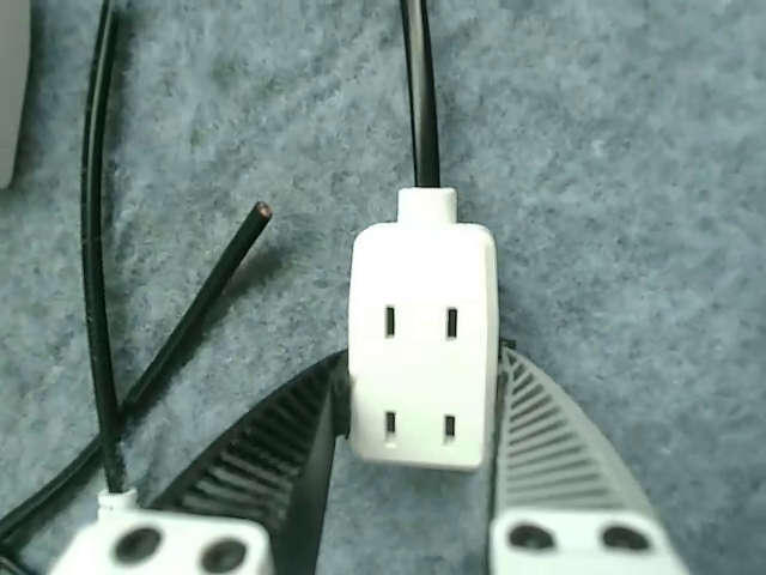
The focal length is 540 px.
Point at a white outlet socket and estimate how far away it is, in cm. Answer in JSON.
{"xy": [421, 301], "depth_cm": 10.3}
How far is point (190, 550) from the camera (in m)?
0.071
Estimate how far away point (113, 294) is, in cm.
13.4
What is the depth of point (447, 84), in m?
0.116
